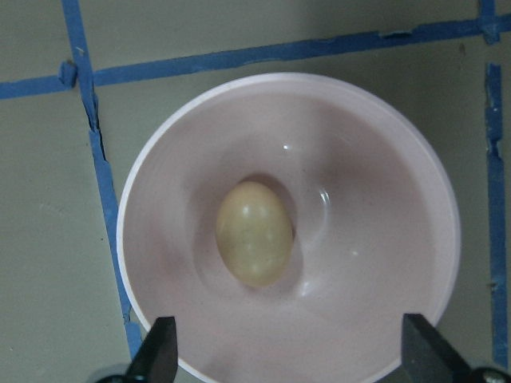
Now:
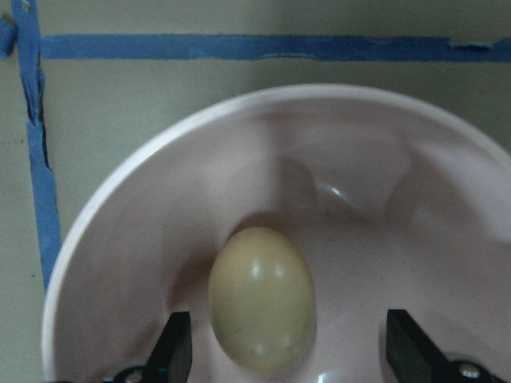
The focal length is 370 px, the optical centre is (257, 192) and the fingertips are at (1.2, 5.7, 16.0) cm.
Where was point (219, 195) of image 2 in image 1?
[221, 164]
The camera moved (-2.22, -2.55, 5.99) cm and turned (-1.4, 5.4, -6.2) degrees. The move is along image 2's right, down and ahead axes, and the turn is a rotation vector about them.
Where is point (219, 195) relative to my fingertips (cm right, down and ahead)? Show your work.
Match in image 1: (221, 164)
Lens distortion: small
Corrected for the turn = (221, 164) rotated by (1.4, -5.4, 6.2) degrees = (189, 149)
Disparity in y = 149 - 195 = -46 px
Pixels from centre = 149 - 192 = -43 px
Depth = (focal length * move down - pixels from centre * move ahead) / disparity = (370 * (-2.55) - (-43) * 5.99) / (-46) = (-943.5 - (-257.57)) / (-46) = -685.93 / (-46) = 14.9 cm
Right of the camera = (x - centre x) * depth / focal length = (219 - 257) * 14.9 / 370 = -1.5 cm
Down from the camera = (y - centre y) * depth / focal length = (195 - 192) * 14.9 / 370 = 0.1 cm
From the fingertips = (right, down, depth) - fingertips = (-1.5, 0.1, 14.9) - (1.2, 5.7, 16.0) = (-2.7, -5.6, -1.1) cm
Between the fingers? no
